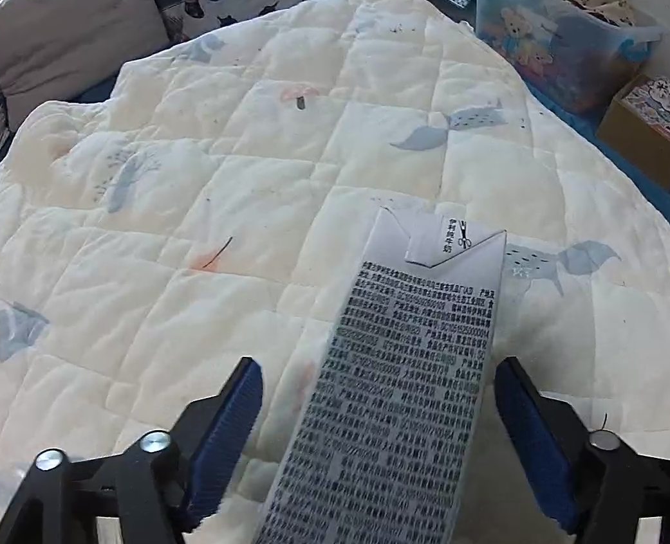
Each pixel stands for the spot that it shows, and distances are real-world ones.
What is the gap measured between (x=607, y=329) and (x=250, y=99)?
0.261 metres

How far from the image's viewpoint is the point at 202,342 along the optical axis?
0.545ft

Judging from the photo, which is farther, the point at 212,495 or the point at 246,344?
the point at 246,344

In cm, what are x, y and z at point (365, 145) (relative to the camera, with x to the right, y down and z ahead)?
(1.7, -7.5, 22.7)

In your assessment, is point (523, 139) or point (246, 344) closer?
point (246, 344)

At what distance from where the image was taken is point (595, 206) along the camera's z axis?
192 millimetres

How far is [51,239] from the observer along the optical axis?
204mm

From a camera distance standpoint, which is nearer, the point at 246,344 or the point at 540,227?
the point at 246,344

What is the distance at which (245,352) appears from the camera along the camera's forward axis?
0.163 meters

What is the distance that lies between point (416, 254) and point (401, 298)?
0.57 inches

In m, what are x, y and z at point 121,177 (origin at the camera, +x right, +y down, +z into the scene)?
(-0.141, -0.060, 0.227)

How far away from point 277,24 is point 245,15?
2.994 feet

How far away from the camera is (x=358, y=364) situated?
0.091m

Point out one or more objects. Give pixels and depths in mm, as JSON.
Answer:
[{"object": "milk carton", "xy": [389, 402], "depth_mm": 85}, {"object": "white quilt", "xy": [150, 209], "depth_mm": 210}]

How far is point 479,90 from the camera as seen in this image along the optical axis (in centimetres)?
25.1

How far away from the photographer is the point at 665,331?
0.486ft

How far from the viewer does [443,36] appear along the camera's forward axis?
0.925 feet

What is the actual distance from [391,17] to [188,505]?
0.373 metres
